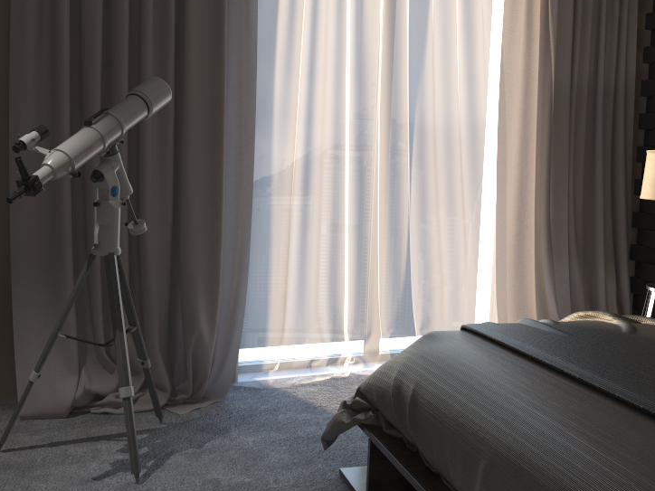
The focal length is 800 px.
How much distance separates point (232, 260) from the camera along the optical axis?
12.3 feet

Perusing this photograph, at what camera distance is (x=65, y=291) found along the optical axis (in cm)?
343

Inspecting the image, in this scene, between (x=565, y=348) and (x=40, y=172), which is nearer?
(x=565, y=348)

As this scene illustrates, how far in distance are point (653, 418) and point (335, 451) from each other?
162 cm

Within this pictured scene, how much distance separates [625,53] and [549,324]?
2.74m

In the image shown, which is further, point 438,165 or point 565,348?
point 438,165

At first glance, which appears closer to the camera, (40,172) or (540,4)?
(40,172)

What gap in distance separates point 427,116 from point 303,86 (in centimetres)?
70

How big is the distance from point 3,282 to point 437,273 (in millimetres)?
2142

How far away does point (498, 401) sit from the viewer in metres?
1.98

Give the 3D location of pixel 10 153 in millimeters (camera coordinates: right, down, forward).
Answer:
(-1300, -383, 3375)

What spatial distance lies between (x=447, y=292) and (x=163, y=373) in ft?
5.47

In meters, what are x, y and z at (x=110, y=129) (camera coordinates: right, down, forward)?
(-0.76, -0.41, 2.86)

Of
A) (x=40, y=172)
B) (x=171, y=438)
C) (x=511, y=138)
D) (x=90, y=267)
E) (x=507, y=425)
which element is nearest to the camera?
(x=507, y=425)

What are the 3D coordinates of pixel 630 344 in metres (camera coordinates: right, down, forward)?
(0.87, 0.28, 2.25)

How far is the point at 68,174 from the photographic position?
2.72 meters

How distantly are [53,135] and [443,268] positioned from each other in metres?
2.13

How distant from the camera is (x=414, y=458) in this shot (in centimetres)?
233

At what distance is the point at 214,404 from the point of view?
3646mm

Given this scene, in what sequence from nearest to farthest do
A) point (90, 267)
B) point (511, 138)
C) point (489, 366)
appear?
point (489, 366) < point (90, 267) < point (511, 138)

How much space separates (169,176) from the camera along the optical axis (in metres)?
3.57

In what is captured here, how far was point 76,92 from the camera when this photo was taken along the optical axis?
11.5ft

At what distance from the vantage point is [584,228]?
4717mm
